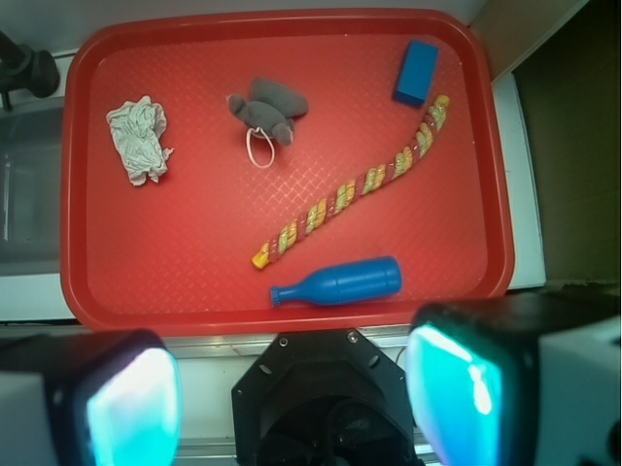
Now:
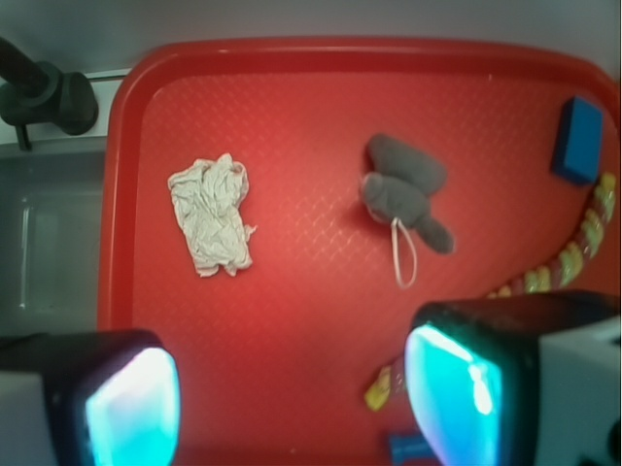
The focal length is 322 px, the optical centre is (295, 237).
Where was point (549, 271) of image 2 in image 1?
[385, 166]
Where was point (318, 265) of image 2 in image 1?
[219, 174]
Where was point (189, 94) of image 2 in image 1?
[124, 62]
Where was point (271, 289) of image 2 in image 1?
[186, 193]
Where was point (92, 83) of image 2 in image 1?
[56, 59]
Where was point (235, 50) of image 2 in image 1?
[154, 28]
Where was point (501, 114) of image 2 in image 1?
[353, 60]
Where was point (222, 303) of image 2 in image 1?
[150, 205]
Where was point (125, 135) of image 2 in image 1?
[79, 92]
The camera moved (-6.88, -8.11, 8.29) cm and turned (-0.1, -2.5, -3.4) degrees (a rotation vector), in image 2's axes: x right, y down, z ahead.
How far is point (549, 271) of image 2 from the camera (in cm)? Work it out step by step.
Same point in image 1: (385, 166)
Lens distortion: too large to triangulate
Depth ~ 20.1 cm
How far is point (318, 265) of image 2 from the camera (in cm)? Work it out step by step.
Same point in image 1: (219, 174)
Lens distortion: small
Corrected for the turn = (219, 174) rotated by (0.1, 2.5, 3.4) degrees = (237, 170)
Disparity in y = 170 - 265 = -95 px
Pixels from centre = 170 - 237 = -67 px
Depth = (focal length * move down - pixels from centre * move ahead) / disparity = (322 * (-8.11) - (-67) * 8.29) / (-95) = (-2611.42 - (-555.43)) / (-95) = -2055.99 / (-95) = 21.6 cm
